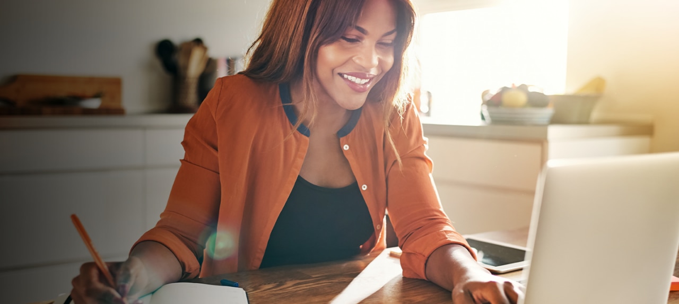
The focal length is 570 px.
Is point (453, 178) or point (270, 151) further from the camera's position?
point (453, 178)

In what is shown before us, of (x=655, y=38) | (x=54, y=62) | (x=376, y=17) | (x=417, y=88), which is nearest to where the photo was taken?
(x=376, y=17)

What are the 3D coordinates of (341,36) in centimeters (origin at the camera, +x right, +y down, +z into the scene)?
(0, -21, 105)

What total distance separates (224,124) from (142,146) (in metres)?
1.26

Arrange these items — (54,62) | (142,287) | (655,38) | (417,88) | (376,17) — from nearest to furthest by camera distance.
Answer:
(142,287)
(376,17)
(655,38)
(54,62)
(417,88)

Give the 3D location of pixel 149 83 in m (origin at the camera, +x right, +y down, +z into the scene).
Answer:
(-0.79, -0.29, 2.40)

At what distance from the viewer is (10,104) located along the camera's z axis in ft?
6.73

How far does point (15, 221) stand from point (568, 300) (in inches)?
75.4

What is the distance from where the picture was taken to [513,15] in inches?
91.4

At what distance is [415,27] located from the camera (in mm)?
1102

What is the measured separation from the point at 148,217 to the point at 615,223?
1.92 metres

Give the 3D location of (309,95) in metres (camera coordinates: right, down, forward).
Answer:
(-0.06, -0.11, 1.08)

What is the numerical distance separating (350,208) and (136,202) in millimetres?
1337

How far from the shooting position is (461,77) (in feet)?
8.40

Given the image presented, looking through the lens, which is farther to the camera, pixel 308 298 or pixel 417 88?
pixel 417 88

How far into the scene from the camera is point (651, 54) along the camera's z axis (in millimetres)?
1838

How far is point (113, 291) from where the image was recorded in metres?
0.64

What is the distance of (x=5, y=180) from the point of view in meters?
1.92

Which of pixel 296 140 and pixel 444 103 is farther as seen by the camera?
pixel 444 103

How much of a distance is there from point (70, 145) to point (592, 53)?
1.85 meters

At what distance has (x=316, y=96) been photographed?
110 centimetres

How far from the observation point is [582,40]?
202cm

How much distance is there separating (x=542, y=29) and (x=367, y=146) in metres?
1.40
